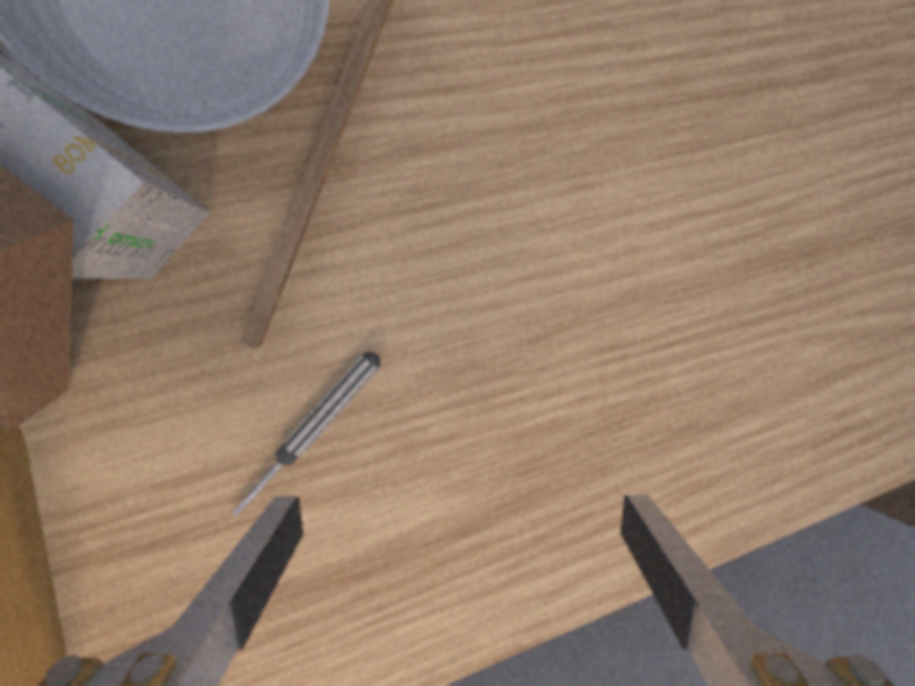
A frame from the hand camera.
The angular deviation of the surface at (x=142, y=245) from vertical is 0°.
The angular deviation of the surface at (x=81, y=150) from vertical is 90°.
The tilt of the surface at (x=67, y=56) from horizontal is 48°.
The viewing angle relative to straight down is 15°.
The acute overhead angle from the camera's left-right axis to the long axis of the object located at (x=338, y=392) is 47°.
